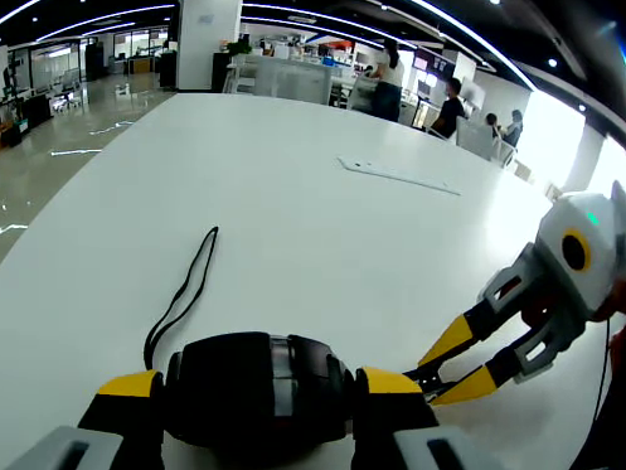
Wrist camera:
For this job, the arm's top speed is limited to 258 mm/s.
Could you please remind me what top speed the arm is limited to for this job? 258 mm/s
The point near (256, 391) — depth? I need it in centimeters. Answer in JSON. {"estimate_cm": 8}
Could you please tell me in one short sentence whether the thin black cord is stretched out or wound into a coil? The cord is stretched out in a long, narrow loop.
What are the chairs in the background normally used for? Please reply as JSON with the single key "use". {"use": "sitting on"}
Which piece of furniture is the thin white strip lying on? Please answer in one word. Table
